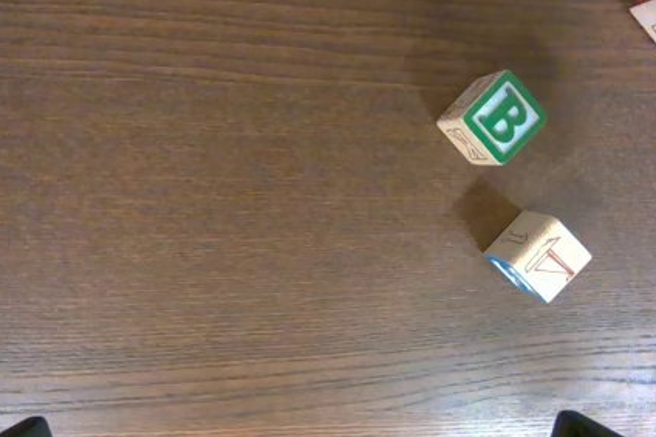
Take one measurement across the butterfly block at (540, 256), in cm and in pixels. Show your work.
Real size ≈ 3.9 cm
Edge pixels: (510, 226), (567, 283)
Size in the image = √((567 − 510)² + (283 − 226)²) = 81 px
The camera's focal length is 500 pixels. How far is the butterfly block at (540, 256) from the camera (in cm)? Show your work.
Distance from the camera = focal length × real size ÷ size in the image = 500 × 3.9 ÷ 81 = 24.1 cm
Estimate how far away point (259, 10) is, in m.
0.23
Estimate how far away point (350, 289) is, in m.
0.26
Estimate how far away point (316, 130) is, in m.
0.24
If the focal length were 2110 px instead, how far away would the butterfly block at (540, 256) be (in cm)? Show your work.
Distance from the camera = focal length × real size ÷ size in the image = 2110 × 3.9 ÷ 81 = 101.6 cm
